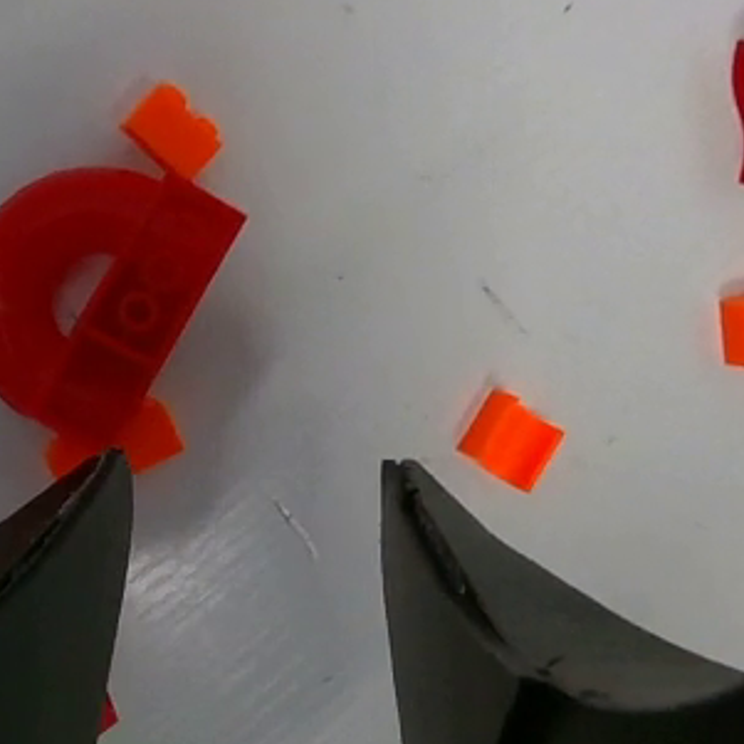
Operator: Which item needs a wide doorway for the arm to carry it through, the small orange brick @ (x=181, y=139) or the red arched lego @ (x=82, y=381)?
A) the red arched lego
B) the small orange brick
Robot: A
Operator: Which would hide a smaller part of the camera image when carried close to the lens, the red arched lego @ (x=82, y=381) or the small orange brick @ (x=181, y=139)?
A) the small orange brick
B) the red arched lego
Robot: A
